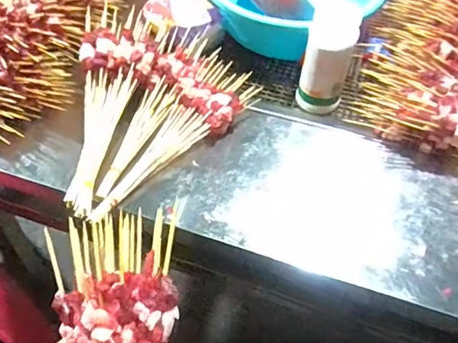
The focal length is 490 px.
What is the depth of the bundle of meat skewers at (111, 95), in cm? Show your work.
Endpoints: (107, 4), (84, 216)
True size ≈ 28.3 cm
Size in pixels = √((107 - 84)² + (216 - 4)²) = 213 px
Distance = focal length × true size / size in pixels = 490 × 28.3 / 213 = 65.1 cm
